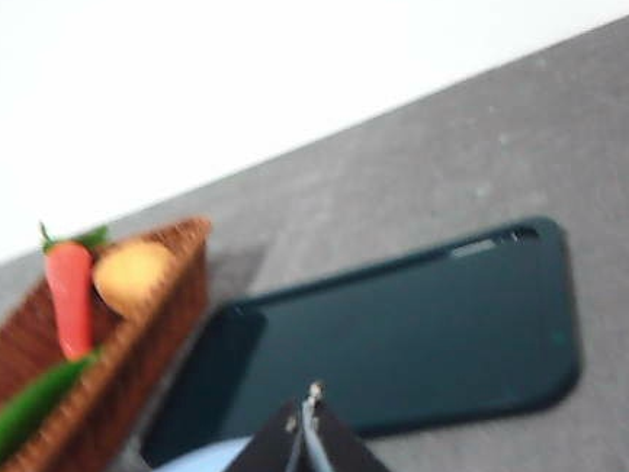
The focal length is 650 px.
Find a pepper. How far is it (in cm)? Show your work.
Location: (9, 429)
Endpoints: (10, 398), (38, 425)
Apparent size = √((38 - 10)² + (425 - 398)²) = 39 px
Actual size ≈ 2.8 cm
Distance from the camera = focal length · actual size / apparent size = 650 · 2.8 / 39 = 46.7 cm
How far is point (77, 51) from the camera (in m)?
0.770
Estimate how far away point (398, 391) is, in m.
0.348
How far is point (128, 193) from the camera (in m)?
0.875
